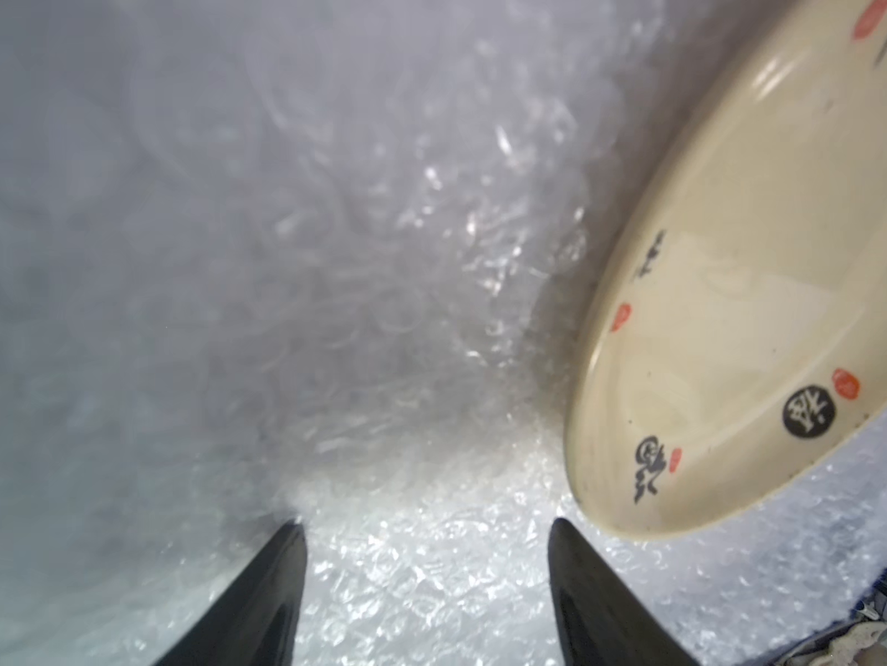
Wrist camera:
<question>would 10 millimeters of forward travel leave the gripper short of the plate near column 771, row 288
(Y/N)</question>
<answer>Y</answer>
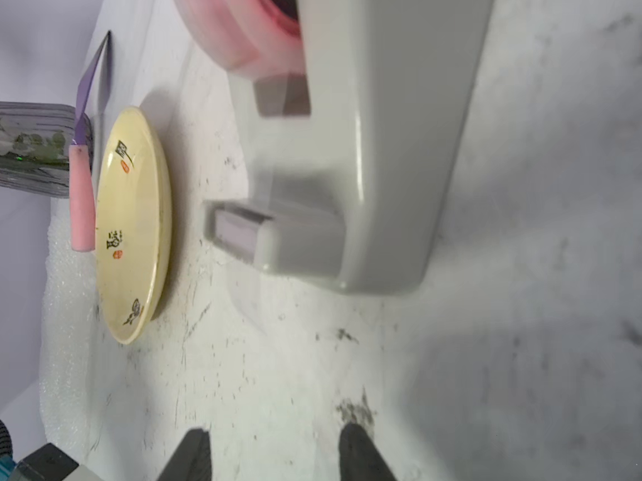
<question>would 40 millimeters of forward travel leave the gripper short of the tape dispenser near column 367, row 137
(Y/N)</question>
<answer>N</answer>
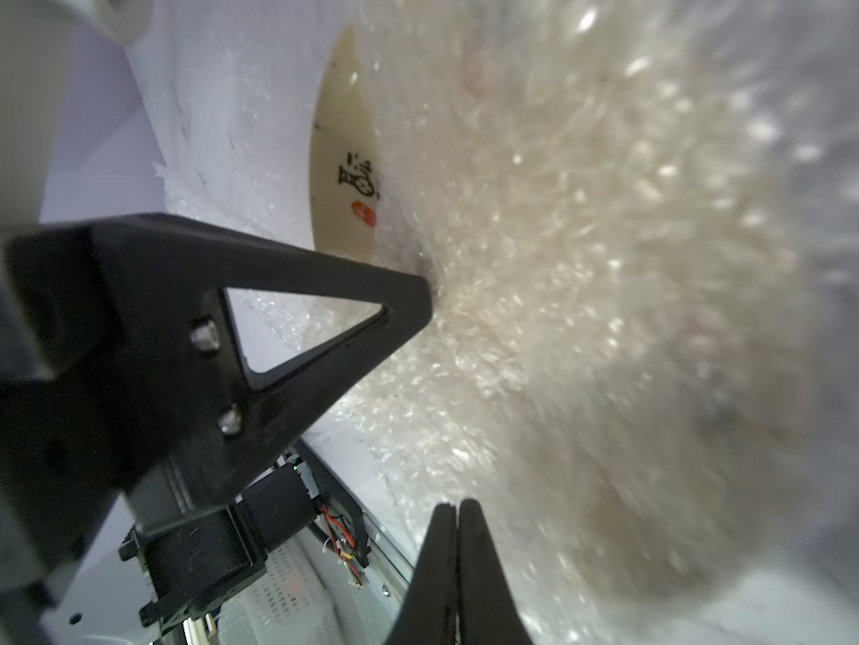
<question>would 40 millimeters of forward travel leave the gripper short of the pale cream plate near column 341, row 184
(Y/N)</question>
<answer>Y</answer>
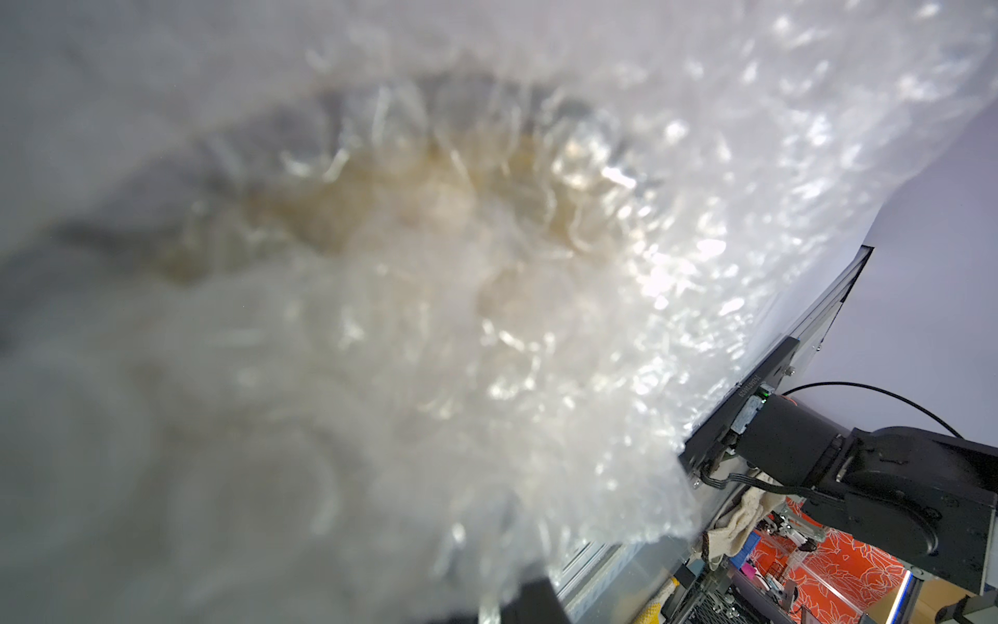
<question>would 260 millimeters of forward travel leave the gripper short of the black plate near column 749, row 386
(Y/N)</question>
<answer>N</answer>
